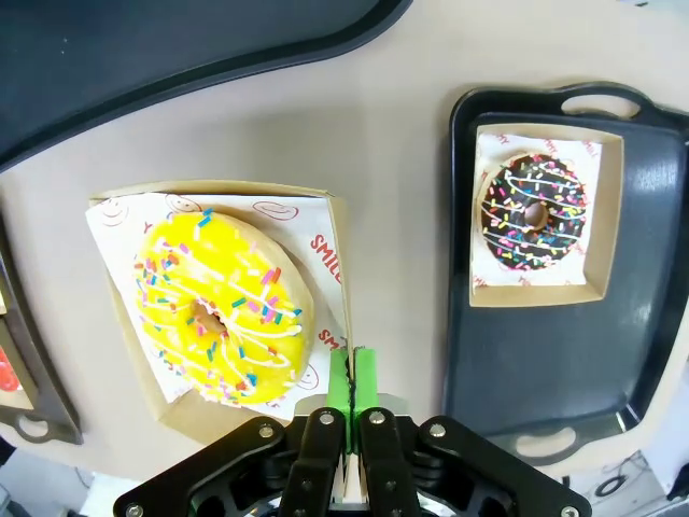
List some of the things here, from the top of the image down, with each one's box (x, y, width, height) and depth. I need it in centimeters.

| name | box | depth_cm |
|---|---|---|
| black plastic tray | [0, 0, 411, 171] | 27.2 |
| black plastic tray | [444, 83, 245, 382] | 37.2 |
| cardboard box | [468, 124, 155, 183] | 29.8 |
| white printed paper | [470, 132, 132, 158] | 26.5 |
| chocolate donut with sprinkles | [479, 154, 109, 116] | 26.8 |
| cardboard box | [90, 180, 263, 265] | 19.4 |
| white printed paper | [86, 193, 261, 226] | 13.8 |
| yellow frosted donut | [133, 209, 181, 195] | 14.6 |
| black plastic tray | [0, 219, 83, 226] | 44.0 |

